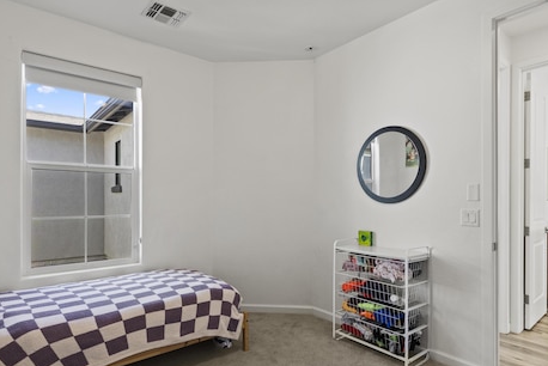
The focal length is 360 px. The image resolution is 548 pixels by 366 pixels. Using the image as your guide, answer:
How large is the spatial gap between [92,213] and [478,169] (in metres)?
3.07

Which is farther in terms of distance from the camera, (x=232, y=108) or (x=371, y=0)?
(x=232, y=108)

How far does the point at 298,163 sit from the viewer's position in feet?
12.2

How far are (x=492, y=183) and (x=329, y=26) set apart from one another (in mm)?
1800

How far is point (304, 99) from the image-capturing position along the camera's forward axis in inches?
148

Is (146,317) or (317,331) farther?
(317,331)

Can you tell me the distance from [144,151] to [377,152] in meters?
2.10

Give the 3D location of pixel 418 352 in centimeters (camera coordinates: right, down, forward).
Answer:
(107, 125, 252)

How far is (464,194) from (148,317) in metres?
2.26

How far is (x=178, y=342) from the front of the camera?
242 cm

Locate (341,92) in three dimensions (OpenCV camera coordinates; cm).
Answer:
(65, -84, 341)

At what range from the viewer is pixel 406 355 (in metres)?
2.34

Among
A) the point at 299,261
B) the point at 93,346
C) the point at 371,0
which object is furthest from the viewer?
the point at 299,261

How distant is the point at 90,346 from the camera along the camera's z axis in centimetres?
208

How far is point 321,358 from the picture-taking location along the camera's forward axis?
2583 millimetres

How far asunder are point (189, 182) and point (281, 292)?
1476 mm

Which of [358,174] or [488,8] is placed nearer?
[488,8]

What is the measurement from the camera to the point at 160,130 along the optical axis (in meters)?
3.52

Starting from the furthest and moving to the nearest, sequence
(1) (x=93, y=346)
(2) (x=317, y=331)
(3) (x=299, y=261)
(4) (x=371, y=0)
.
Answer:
(3) (x=299, y=261) → (2) (x=317, y=331) → (4) (x=371, y=0) → (1) (x=93, y=346)

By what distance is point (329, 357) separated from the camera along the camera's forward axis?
102 inches

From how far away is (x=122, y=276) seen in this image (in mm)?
3037

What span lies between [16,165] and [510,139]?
396 centimetres

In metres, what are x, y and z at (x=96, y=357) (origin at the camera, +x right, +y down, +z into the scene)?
(-1.03, 1.02, 2.09)
